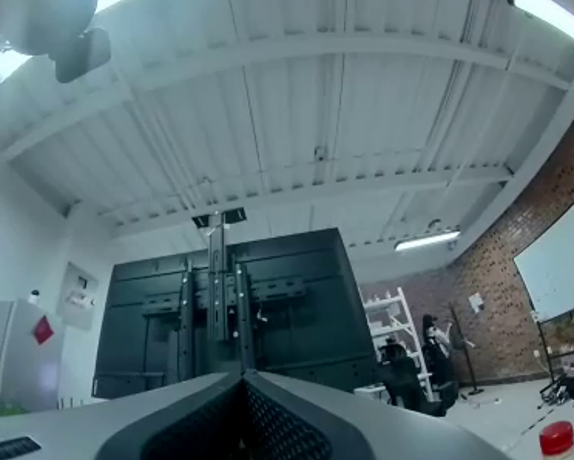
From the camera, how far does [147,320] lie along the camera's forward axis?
0.91 m

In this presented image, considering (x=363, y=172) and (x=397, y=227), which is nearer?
(x=363, y=172)

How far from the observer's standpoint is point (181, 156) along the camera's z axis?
2141mm

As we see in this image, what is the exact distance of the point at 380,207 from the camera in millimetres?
3534

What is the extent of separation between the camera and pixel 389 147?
102.18 inches

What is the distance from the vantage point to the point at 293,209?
3.17m

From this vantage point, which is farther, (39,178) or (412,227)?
(412,227)

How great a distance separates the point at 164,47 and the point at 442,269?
238.39 inches

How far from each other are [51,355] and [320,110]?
2.97m

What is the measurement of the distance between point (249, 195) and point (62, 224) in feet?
7.33

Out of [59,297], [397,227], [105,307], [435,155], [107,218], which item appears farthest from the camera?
[397,227]

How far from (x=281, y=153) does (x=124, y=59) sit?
1634mm

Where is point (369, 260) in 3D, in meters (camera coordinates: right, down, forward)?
(1.676, 0.584, 4.696)

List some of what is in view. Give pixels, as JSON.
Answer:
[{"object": "red-capped bottle", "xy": [557, 459]}]

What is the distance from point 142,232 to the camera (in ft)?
8.62

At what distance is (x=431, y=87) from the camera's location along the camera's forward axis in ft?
6.68

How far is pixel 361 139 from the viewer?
2447 mm

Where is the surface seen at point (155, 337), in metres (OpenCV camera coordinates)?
(-0.573, 0.470, 0.861)
